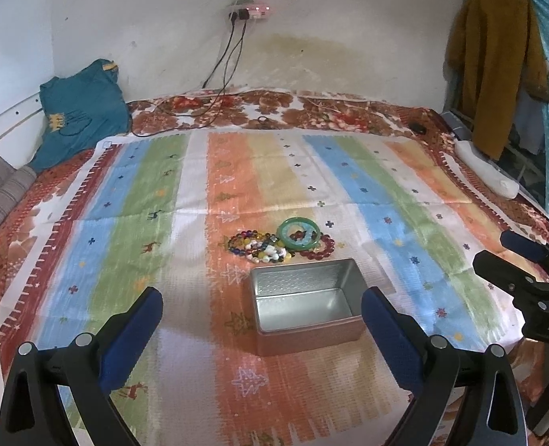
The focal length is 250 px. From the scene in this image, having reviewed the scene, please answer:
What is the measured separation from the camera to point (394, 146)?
2.792 ft

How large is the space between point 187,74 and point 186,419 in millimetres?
1162

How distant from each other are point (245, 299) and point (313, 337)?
117 mm

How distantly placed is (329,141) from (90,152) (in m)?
0.836

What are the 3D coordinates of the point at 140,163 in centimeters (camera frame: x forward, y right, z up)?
(58.8, -36.8, 16.4)

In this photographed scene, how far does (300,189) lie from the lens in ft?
1.795

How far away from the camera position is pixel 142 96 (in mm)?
911

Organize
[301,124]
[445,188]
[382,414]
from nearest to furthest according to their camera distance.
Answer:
[382,414] < [445,188] < [301,124]

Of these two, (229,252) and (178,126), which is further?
(178,126)

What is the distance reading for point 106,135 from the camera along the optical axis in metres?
0.682

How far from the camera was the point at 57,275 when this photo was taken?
0.295m

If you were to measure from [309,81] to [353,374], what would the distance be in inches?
44.53

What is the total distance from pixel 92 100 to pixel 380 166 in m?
1.124

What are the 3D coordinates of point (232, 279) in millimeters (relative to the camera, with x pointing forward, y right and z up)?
(354, -62, -84)

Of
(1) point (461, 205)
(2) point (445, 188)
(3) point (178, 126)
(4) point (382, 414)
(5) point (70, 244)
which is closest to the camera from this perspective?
(4) point (382, 414)

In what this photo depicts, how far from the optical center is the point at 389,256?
0.418m

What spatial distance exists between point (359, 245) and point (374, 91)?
1010mm

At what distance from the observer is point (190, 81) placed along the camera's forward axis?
0.917 meters

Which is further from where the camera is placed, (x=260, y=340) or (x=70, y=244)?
(x=70, y=244)

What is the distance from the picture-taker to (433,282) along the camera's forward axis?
0.376 metres

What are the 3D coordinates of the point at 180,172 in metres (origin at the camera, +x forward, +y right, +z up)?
(0.559, -0.229, 0.124)

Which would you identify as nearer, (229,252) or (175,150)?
(229,252)

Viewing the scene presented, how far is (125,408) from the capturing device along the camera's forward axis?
17.9 cm
